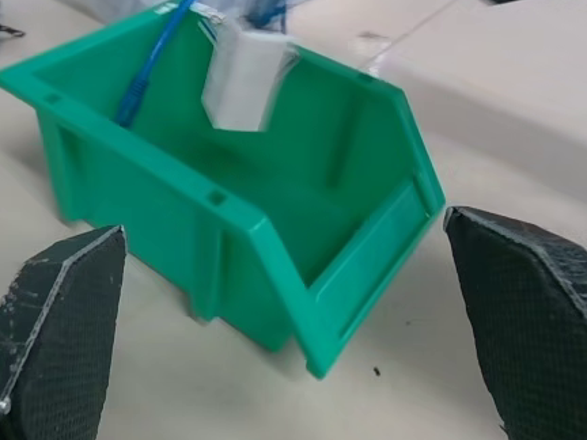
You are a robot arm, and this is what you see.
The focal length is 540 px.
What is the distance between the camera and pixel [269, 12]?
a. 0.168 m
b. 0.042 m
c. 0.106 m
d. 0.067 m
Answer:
a.
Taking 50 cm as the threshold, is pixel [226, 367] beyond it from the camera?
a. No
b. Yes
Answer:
a.
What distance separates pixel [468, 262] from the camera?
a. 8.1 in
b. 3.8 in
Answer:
b.
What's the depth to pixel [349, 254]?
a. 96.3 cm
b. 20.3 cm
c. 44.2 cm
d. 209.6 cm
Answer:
b.
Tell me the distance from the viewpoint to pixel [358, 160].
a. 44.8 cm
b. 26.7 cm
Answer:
b.
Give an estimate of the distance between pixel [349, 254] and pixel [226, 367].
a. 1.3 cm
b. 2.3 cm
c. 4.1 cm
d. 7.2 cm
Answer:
d.
